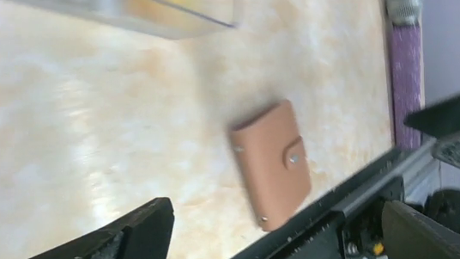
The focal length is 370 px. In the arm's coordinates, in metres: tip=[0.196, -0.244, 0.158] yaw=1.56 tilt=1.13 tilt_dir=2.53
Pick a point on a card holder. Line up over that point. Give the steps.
Card holder: at (267, 142)
Where the gripper would land: (102, 186)
Offset right in the image ~ 0.142 m
Offset up in the image ~ 0.032 m
Image right, in the arm's axes = (cos(yaw), sin(yaw)) = (cos(1.56), sin(1.56)) = (0.011, 1.000)
Image up, in the arm's axes = (-sin(yaw), cos(yaw)) = (-1.000, 0.011)
Move = offset right * image right + offset up * image up = 0.142 * (0.011, 1.000) + 0.032 * (-1.000, 0.011) = (-0.030, 0.142) m
Target = tip + move = (0.196, -0.244) + (-0.030, 0.142) = (0.166, -0.102) m
Distance to move = sqrt((-0.030)**2 + 0.142**2) = 0.145 m
Lined up to begin with (within 0.02 m)? 0.145 >= 0.02, so no
